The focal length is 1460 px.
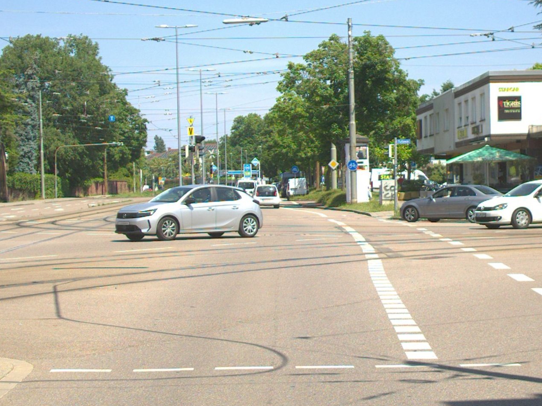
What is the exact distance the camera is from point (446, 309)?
1715 cm

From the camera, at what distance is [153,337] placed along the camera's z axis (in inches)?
567

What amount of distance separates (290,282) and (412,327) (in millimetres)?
6875

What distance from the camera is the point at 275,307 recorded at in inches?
699

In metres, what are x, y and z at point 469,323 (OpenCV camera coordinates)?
(2.10, 1.26, 15.42)

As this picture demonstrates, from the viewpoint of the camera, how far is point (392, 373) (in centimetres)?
1158

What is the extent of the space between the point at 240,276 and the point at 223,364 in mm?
11360

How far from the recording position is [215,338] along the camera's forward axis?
1431 centimetres

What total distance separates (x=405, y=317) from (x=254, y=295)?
12.2 feet

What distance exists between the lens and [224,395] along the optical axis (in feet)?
34.7

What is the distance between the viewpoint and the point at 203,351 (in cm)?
1331

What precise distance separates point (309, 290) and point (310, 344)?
255 inches

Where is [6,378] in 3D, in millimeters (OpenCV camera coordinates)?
(-2059, 1353, 11423)

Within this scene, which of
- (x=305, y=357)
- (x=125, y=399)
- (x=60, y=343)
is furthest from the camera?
(x=60, y=343)

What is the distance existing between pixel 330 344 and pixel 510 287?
7156mm

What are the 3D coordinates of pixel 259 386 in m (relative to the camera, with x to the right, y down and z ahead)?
(-0.09, 1.38, 11.07)

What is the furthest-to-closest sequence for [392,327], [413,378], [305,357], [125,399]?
[392,327] → [305,357] → [413,378] → [125,399]

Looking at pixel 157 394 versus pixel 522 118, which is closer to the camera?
pixel 157 394

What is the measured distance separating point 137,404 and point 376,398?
1.68 m

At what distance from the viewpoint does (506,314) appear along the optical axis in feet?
53.7

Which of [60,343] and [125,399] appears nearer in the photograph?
[125,399]

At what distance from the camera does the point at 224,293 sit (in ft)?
65.5

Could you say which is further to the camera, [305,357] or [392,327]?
[392,327]
